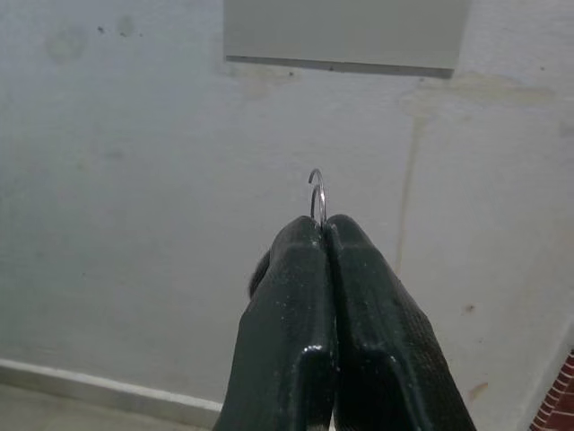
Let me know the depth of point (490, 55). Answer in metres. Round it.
0.45 metres

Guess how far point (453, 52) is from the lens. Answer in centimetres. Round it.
45 centimetres

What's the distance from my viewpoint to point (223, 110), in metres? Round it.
0.54 metres

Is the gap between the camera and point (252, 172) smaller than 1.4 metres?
yes

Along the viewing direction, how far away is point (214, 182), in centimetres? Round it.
60 centimetres

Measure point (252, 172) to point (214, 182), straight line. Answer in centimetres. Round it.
7 centimetres

